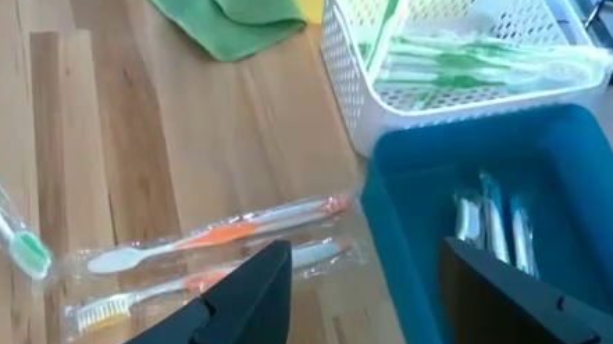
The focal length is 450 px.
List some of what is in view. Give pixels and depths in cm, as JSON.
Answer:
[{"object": "white basket", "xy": [487, 64], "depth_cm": 33.1}, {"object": "blue bin", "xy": [496, 228], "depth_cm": 33.9}]

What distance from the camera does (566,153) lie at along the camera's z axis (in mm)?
356

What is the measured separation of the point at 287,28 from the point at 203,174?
0.156 m

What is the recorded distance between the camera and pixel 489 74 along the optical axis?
1.101 ft

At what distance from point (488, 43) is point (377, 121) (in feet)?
0.401

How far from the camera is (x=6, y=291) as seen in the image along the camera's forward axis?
0.287 m

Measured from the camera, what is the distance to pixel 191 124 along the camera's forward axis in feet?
1.162

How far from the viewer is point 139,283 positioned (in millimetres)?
299

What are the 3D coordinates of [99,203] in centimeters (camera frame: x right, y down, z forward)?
(-14.3, 2.2, 31.8)

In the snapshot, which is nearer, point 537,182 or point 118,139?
point 118,139

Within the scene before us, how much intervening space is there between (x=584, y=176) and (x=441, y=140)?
126 mm

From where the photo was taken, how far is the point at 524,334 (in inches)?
2.63

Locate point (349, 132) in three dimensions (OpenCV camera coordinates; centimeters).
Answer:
(3.5, -3.2, 36.4)

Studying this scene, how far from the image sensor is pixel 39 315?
0.284 meters

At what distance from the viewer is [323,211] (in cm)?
33.7

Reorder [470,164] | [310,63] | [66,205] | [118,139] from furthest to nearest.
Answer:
[310,63], [470,164], [118,139], [66,205]

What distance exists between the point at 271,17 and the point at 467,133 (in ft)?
0.648

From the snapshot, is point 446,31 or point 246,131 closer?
point 246,131
